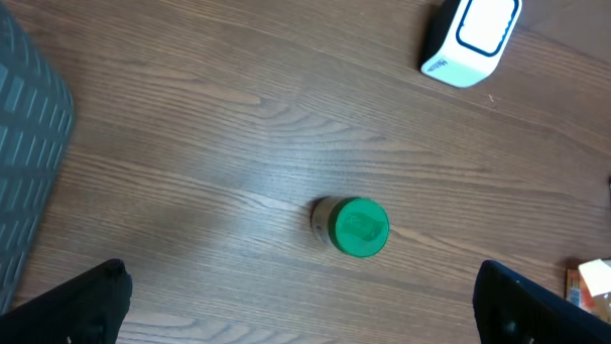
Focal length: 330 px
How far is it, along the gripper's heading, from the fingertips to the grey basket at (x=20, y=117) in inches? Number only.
6.1
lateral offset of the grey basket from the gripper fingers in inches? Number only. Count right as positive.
-7.7
